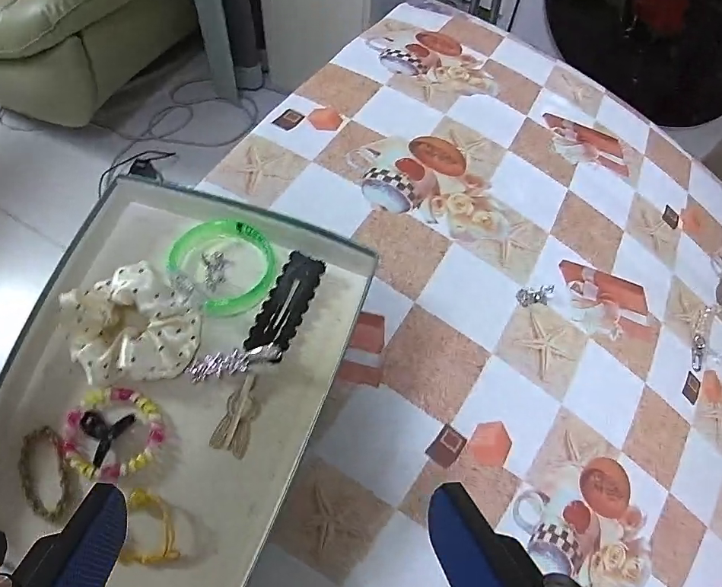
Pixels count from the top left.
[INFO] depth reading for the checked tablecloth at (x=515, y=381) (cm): 32.2
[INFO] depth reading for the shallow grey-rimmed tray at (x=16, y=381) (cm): 26.0
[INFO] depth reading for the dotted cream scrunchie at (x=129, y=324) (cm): 28.6
